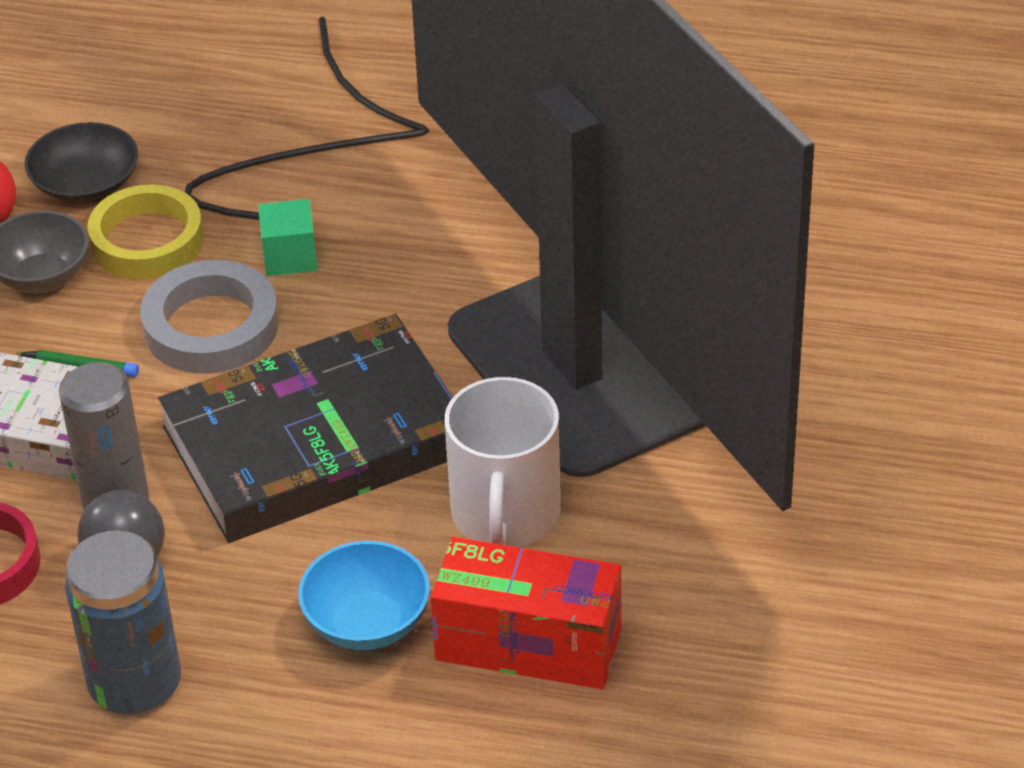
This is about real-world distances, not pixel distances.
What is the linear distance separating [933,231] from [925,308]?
3.88 inches

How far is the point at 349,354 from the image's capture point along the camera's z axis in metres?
2.196

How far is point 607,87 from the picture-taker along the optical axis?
1979 millimetres

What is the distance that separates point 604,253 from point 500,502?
0.741 ft

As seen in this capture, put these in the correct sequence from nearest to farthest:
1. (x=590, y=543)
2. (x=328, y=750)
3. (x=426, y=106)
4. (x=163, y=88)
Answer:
1. (x=328, y=750)
2. (x=590, y=543)
3. (x=426, y=106)
4. (x=163, y=88)

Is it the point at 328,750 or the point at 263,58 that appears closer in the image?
the point at 328,750

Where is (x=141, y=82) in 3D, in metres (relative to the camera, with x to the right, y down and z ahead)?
(-0.346, -0.281, 2.513)

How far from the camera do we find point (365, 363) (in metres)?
2.188

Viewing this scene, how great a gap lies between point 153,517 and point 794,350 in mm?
517

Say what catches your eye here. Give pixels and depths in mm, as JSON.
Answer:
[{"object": "bowl", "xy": [41, 251], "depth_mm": 2340}]

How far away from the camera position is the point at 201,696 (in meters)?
1.991

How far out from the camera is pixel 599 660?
1960 millimetres

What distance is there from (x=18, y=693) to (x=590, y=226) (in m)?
0.558

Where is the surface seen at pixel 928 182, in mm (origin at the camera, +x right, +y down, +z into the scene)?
(368, -178, 2378)

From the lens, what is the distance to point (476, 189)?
2.390 metres

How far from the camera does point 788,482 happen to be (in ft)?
6.457

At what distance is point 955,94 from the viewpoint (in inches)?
97.02

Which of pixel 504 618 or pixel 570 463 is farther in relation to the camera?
pixel 570 463
